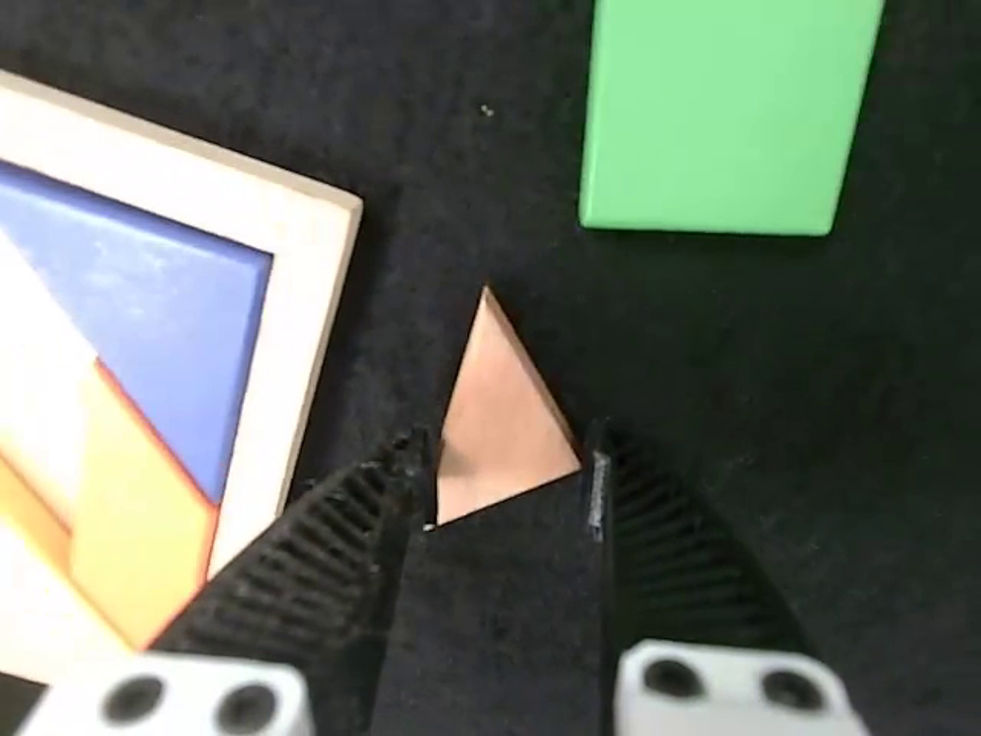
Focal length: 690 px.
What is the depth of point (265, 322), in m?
0.109
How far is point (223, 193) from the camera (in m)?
0.101
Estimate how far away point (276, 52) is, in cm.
10.3
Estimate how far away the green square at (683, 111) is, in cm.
9.0
